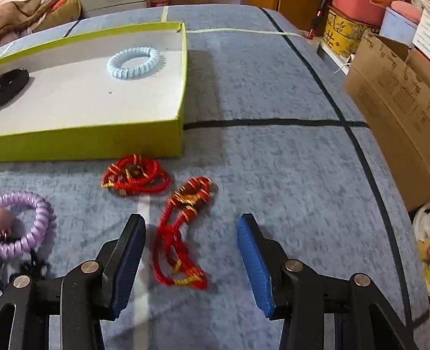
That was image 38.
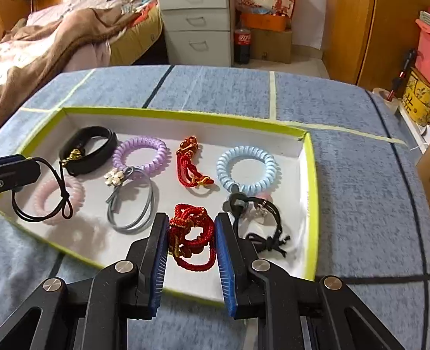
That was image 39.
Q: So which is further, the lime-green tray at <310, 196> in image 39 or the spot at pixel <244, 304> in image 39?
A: The lime-green tray at <310, 196> in image 39
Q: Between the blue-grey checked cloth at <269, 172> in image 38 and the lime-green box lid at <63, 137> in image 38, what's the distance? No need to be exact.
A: 13 cm
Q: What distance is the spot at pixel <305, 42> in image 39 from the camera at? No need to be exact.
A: 143 cm
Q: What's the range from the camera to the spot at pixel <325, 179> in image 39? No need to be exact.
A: 20 cm
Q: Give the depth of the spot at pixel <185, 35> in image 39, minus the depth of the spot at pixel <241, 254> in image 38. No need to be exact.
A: 104 cm
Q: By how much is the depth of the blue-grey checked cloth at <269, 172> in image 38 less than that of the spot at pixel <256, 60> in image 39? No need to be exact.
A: 128 cm
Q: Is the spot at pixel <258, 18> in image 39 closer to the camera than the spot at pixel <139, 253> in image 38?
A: No
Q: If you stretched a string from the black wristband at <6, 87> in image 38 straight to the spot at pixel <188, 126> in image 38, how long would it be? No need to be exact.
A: 20 cm
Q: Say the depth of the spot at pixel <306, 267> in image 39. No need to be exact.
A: 13 cm
